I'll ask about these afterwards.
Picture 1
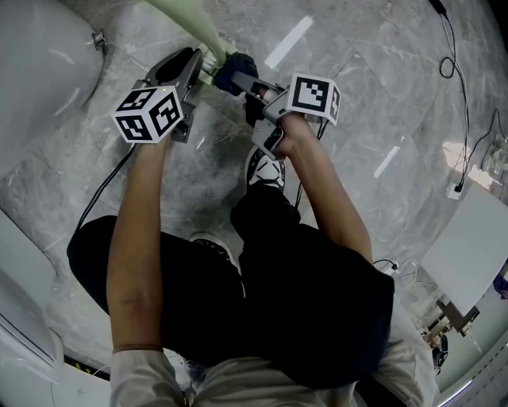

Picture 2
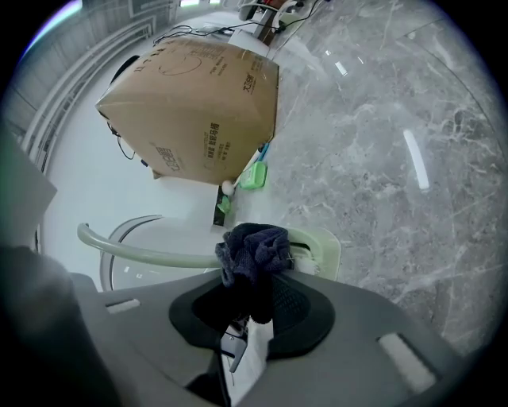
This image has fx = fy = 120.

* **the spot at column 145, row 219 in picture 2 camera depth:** 0.442 metres
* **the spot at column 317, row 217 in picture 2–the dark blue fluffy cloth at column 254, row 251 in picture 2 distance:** 0.126 metres
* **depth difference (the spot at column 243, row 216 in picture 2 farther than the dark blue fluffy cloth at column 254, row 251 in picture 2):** 0.436 metres
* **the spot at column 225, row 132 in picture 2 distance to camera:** 0.370 metres
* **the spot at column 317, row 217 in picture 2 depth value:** 0.172 metres
